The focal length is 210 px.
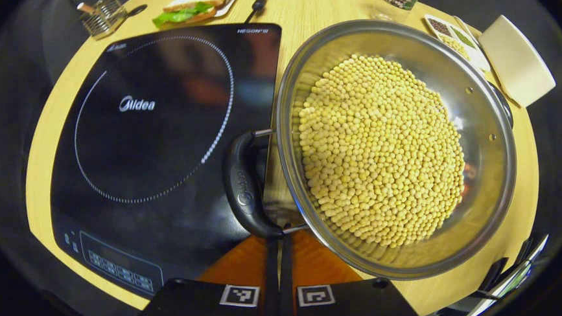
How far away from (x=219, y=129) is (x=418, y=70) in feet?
0.772

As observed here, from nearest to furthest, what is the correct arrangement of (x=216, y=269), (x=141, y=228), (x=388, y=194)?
(x=216, y=269)
(x=141, y=228)
(x=388, y=194)

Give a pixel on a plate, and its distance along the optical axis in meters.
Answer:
(227, 6), 0.216 meters

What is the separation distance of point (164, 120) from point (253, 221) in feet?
0.352

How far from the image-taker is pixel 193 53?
155 mm

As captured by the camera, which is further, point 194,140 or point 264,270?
point 194,140

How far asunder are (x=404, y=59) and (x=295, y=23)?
14.8 cm

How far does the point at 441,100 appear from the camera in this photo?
0.190 metres

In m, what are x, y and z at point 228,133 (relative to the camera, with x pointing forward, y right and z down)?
(0.142, -0.037, -0.020)

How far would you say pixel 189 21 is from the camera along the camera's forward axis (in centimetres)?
21.1

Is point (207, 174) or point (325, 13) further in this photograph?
point (325, 13)

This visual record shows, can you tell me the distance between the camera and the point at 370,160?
0.569 feet

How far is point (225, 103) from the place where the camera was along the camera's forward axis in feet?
0.482

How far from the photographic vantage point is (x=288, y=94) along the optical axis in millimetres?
130

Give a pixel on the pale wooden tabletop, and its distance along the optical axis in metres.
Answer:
[309, 2], 0.230 metres

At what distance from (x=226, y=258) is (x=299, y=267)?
39 millimetres

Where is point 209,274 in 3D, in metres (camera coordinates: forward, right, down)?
(0.081, -0.034, 0.064)

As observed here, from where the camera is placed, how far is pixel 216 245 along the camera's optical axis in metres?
0.123

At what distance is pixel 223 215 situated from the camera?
12.9 centimetres
